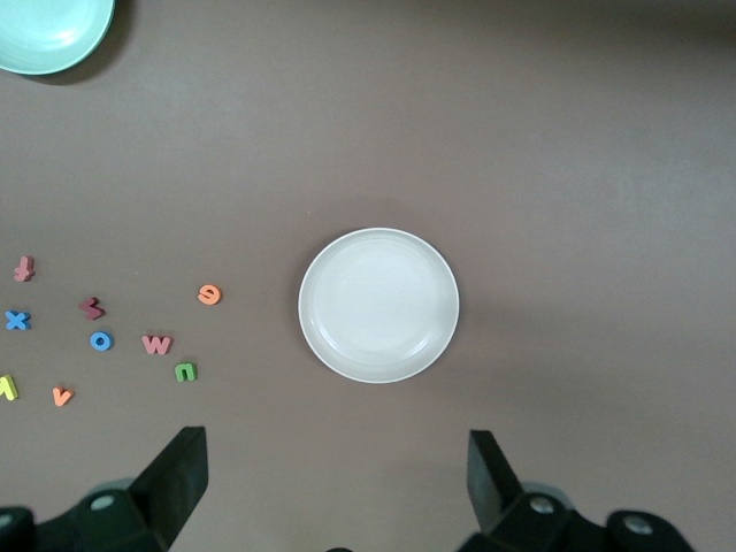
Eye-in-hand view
Please report the distance between the lens and pixel 585,74. Report lengths in centimetres. Leave out the unit. -> 52.4
the depth at pixel 715,159 in centimetres? Leave out the unit. -> 54.4
Depth of pixel 136,165 from the viewer in centimetres? Leave out the unit. -> 53.8
